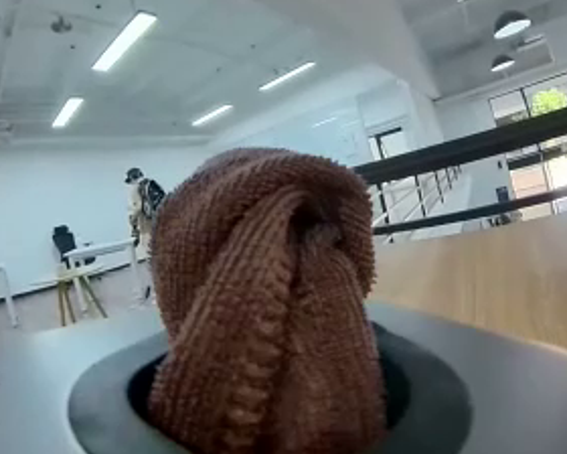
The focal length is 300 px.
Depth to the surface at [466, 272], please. approximately 626 millimeters
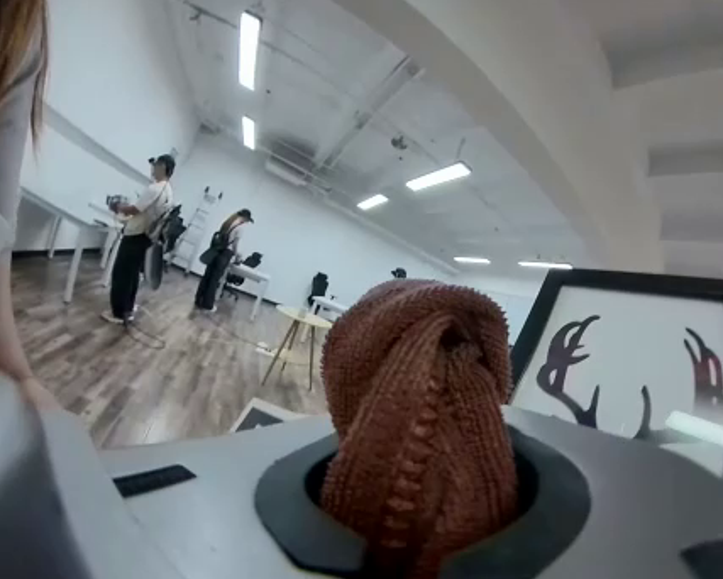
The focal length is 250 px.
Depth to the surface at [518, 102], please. approximately 861 millimeters
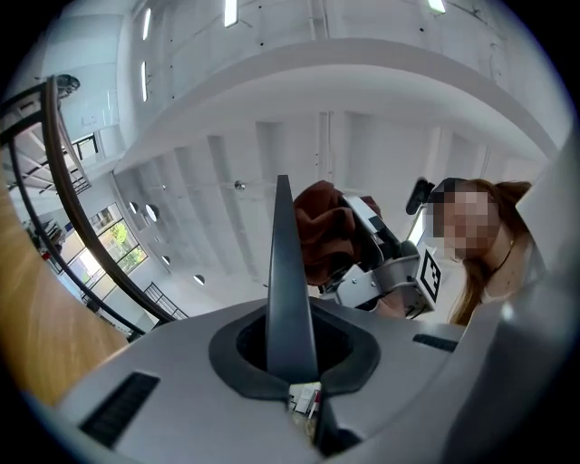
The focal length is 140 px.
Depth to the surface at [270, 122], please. approximately 2106 millimeters
